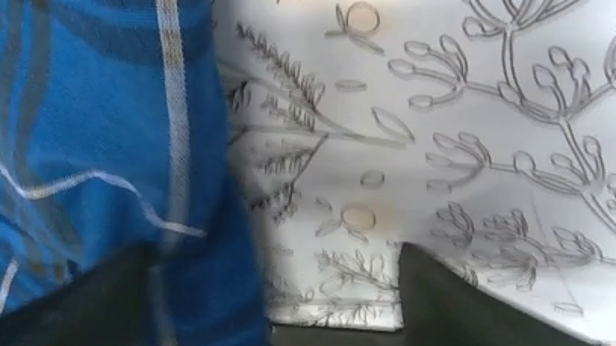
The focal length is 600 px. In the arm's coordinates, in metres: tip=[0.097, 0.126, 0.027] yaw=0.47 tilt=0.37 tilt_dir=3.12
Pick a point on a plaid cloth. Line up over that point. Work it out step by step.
Plaid cloth: at (8, 100)
Going straight down, the gripper lands at: (291, 215)
Error right in the picture ≈ -0.065 m
Error up in the picture ≈ 0.035 m
Picture right, in the arm's axes = (cos(yaw), sin(yaw)) = (cos(0.47), sin(0.47)) = (0.892, 0.453)
Picture up, in the arm's axes = (-sin(yaw), cos(yaw)) = (-0.453, 0.892)
Move = error right · picture right + error up · picture up = -0.065 · (0.892, 0.453) + 0.035 · (-0.453, 0.892) = (-0.074, 0.002) m
New position = tip + move = (0.097, 0.126) + (-0.074, 0.002) = (0.023, 0.128) m
Length of the move = √((-0.074)² + 0.002²) = 0.074 m
Already lined up (within 0.02 m)? 0.074 ≥ 0.02, so no
